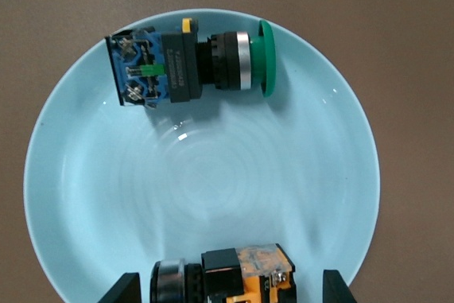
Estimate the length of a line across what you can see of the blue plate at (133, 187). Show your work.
Actual size: about 18.5 cm
Edges: (25, 210), (379, 174)
Apparent size = sqrt((379 - 25)^2 + (210 - 174)^2) = 356 px
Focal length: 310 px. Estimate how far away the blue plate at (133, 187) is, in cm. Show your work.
Distance from the camera = focal length * actual size / apparent size = 310 * 18.5 / 356 = 16.1 cm
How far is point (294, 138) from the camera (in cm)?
17.9
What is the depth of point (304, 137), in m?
0.18
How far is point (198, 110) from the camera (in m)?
0.18
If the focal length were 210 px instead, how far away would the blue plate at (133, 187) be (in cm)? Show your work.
Distance from the camera = focal length * actual size / apparent size = 210 * 18.5 / 356 = 10.9 cm
